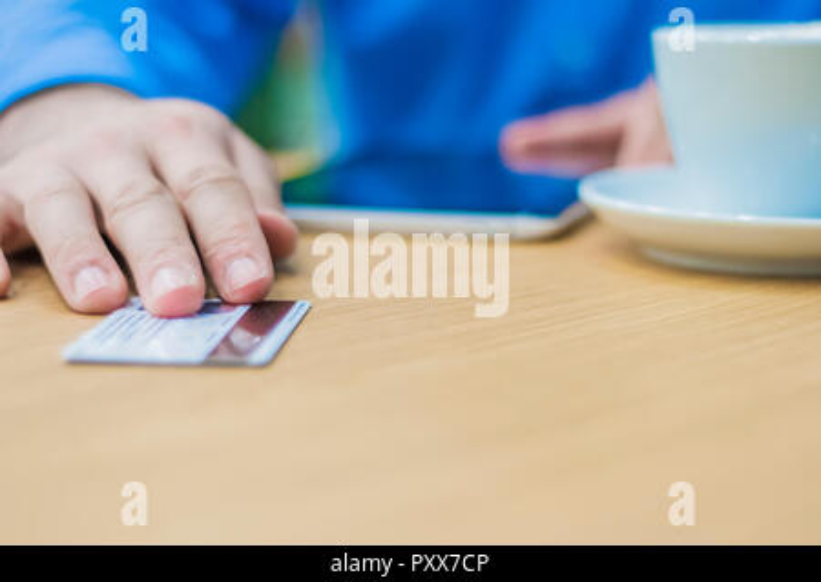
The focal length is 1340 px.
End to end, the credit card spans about 3.3in.
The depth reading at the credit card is 18.3in.
